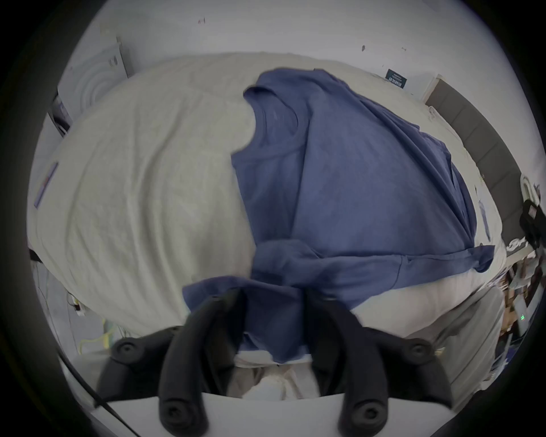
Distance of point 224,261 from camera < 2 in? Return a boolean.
False
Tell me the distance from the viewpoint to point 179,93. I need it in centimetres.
24.7 cm
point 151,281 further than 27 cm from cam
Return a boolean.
False
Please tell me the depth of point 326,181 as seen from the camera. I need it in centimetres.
17.1 cm
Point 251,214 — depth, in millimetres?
148 mm
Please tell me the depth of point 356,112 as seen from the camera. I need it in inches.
10.2 in
